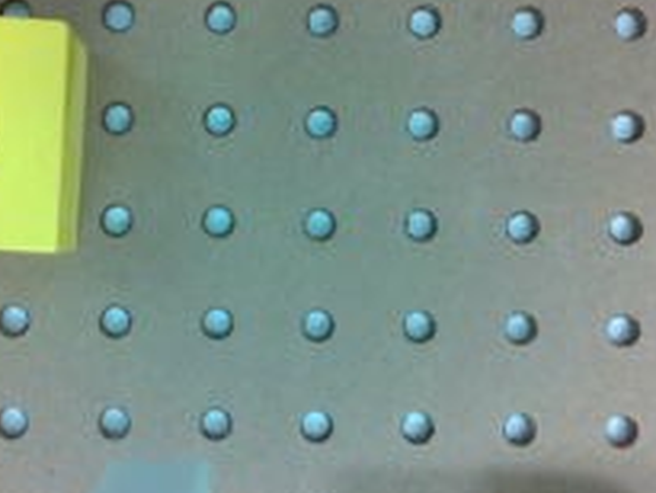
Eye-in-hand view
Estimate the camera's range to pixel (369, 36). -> 245 mm.
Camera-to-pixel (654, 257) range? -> 253 mm.
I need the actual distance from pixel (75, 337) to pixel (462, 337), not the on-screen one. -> 97 mm.
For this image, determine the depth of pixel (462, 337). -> 249 mm.
